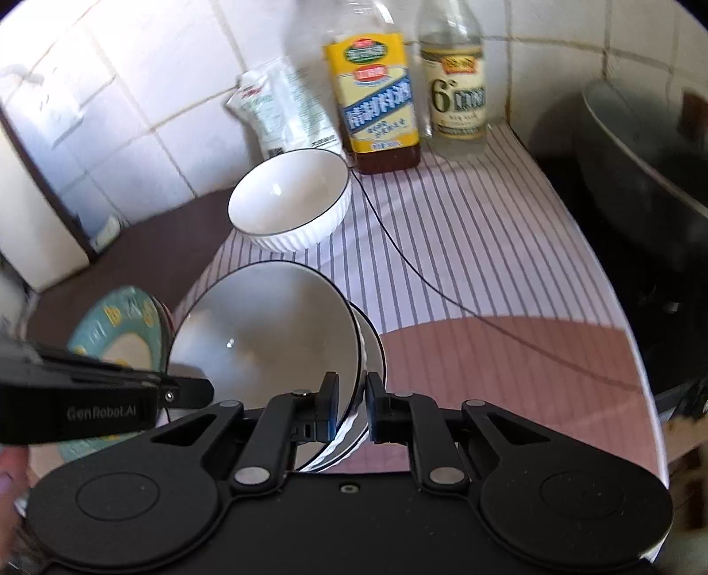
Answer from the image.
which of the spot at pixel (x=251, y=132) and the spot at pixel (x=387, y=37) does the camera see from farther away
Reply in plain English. the spot at pixel (x=251, y=132)
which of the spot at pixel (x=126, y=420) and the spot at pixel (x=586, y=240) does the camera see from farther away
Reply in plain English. the spot at pixel (x=586, y=240)
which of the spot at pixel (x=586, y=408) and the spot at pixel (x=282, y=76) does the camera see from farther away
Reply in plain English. the spot at pixel (x=282, y=76)
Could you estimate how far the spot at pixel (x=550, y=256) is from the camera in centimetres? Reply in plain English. Its depth is about 24.7cm.
